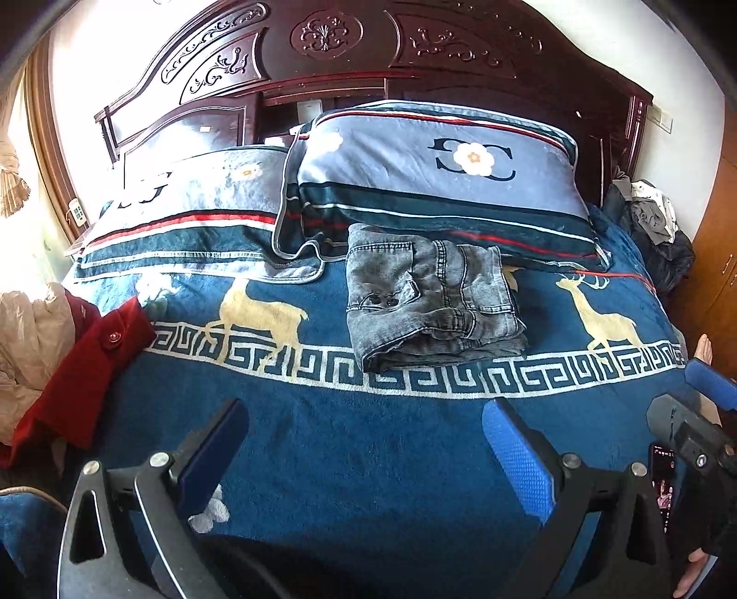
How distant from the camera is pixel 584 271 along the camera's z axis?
0.425 meters

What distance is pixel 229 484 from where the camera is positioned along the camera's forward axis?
22.7 centimetres

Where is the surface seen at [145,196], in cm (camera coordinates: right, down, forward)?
(-50.0, -27.7, 46.2)

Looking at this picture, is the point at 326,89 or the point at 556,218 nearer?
the point at 556,218

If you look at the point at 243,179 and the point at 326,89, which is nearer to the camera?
the point at 243,179

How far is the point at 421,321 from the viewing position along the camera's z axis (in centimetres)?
27.9

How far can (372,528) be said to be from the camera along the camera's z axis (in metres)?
0.202

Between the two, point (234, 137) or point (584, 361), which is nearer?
point (584, 361)

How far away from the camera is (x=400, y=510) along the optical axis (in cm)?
21.3

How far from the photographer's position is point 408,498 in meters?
0.221

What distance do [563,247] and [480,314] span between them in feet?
0.977

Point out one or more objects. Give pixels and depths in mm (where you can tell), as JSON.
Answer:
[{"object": "red garment", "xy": [78, 369]}, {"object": "blue deer-patterned bed", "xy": [369, 461], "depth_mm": 250}, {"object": "grey pants", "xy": [431, 300], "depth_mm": 323}]

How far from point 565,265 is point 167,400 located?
675 millimetres

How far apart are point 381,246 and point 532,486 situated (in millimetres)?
353

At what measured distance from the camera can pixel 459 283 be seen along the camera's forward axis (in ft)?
1.211

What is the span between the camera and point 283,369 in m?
0.324

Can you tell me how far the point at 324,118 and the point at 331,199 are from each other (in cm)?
26.7

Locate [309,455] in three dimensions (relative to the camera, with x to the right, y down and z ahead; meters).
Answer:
(-0.054, 0.137, 0.254)
